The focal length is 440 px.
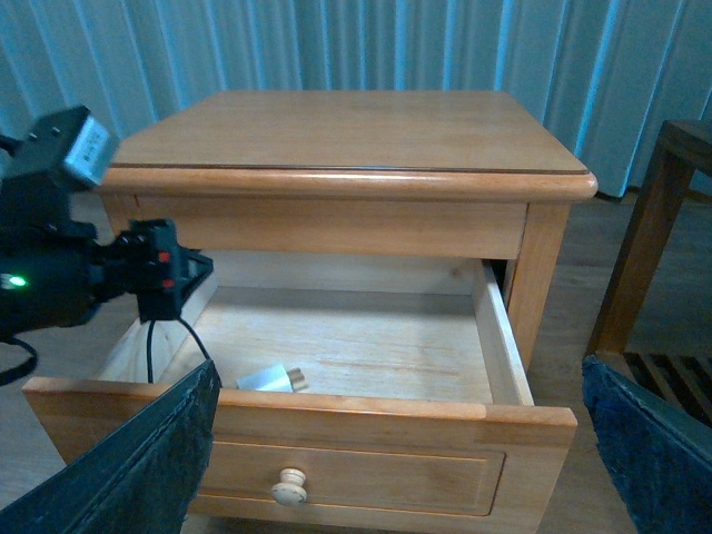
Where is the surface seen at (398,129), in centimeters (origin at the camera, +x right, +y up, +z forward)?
(4.9, 16.6, 51.2)

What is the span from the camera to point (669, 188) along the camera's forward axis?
640mm

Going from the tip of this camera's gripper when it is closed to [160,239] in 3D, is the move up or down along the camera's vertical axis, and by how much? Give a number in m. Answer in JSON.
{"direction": "up", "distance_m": 0.041}

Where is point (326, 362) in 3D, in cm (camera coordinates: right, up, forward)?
(-3.2, -9.5, 47.0)

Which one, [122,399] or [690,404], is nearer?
[122,399]

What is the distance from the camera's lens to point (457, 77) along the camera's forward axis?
55.94 inches

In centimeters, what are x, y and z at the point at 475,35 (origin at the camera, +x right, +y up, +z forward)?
(36.4, 72.9, 134.9)

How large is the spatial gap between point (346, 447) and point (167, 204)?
285mm

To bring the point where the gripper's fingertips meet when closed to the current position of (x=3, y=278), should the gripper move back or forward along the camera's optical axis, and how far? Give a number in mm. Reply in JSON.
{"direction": "forward", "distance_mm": 100}

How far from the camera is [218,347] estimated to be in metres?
0.486

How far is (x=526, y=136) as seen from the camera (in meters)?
0.479

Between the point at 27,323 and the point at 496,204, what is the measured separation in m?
0.350

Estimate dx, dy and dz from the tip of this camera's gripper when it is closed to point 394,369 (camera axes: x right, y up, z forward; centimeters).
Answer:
(3.1, -7.8, 35.9)

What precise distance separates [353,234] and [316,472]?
213 mm

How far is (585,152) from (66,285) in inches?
65.22

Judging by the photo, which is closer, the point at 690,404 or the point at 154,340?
the point at 154,340

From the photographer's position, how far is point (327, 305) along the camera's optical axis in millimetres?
546

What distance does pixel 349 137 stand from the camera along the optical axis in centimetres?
48.4

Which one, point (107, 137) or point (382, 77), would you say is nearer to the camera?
point (107, 137)

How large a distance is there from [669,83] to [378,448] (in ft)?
5.075

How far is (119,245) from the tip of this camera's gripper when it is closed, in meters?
0.207

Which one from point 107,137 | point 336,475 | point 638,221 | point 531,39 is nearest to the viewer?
point 107,137

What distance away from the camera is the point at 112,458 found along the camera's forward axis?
2.73 inches

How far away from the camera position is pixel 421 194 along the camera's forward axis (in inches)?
15.31

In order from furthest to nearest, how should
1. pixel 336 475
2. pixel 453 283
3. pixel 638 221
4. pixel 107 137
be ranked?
pixel 638 221, pixel 453 283, pixel 336 475, pixel 107 137

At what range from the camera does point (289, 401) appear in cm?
28.8

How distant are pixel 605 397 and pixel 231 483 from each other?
31.9 cm
